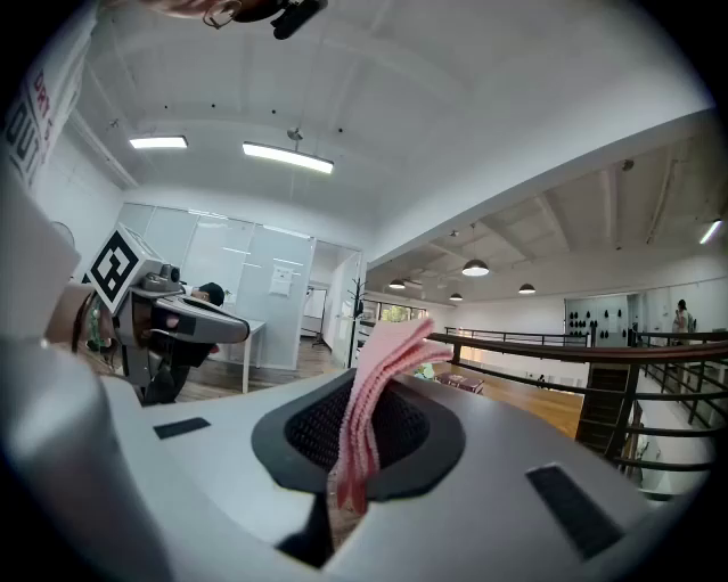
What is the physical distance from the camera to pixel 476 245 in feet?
13.44

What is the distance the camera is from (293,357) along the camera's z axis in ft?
8.71

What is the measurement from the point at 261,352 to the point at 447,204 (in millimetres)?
3197

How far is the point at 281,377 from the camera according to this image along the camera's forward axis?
2.24 metres

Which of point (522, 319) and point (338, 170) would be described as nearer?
point (338, 170)

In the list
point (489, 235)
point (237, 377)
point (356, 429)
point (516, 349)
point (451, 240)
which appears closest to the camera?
point (356, 429)

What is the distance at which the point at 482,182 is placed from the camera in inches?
45.06

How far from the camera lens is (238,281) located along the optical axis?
2345 mm

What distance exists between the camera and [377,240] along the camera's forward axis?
3030 millimetres

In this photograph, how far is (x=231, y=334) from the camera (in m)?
0.17

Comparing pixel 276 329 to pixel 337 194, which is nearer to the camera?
pixel 276 329

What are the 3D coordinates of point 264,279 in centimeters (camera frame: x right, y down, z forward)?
(-155.9, -17.5, 250.7)

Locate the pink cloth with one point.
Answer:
(370, 393)

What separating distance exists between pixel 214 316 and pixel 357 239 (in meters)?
3.09

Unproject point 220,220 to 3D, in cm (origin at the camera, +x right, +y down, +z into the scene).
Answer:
(-234.7, -114.0, 222.9)

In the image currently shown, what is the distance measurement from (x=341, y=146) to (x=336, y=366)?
12.510 feet

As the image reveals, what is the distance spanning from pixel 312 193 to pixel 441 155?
2190 millimetres

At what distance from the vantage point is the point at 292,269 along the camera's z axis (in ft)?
8.81
